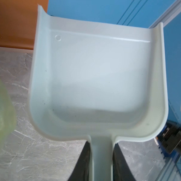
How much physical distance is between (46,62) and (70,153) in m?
0.351

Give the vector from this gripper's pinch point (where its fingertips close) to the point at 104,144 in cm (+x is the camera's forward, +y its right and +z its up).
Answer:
(-1.4, 0.2, 0.9)

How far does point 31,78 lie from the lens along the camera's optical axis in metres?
0.104

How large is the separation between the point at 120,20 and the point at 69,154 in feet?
1.940

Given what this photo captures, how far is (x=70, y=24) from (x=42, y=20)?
2.9 centimetres

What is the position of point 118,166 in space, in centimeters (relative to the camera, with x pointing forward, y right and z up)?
(6.7, 1.9, -4.8)

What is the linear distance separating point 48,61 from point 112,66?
0.074 metres

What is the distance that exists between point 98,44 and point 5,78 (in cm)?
39.6

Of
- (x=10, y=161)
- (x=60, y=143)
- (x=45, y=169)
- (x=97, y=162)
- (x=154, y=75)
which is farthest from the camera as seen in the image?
(x=60, y=143)

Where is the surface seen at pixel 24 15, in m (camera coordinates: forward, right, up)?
(0.359, -0.218, 0.235)

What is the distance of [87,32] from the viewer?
11.9 cm

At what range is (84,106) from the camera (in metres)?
0.118

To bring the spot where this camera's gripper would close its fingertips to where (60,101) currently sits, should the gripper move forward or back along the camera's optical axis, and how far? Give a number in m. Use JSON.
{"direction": "forward", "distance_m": 0.024}

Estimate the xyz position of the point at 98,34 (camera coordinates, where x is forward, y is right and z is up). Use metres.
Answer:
(0.118, 0.010, 0.062)

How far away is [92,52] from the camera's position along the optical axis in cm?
11.9

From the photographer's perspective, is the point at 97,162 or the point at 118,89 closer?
the point at 97,162

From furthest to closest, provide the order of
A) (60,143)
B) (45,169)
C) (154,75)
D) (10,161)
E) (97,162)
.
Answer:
(60,143) > (45,169) > (10,161) > (154,75) > (97,162)

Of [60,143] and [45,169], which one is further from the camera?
[60,143]

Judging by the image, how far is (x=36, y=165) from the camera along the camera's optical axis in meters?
0.326

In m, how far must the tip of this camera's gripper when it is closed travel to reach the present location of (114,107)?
0.042

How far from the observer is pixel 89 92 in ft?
0.390

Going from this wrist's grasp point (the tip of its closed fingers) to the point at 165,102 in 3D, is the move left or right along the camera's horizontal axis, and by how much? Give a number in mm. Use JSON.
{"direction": "right", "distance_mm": 66}

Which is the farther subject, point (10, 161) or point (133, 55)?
point (10, 161)

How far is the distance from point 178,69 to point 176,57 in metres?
0.069

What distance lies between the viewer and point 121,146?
48.2cm

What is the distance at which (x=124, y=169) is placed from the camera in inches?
2.55

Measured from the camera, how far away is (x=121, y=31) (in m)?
0.120
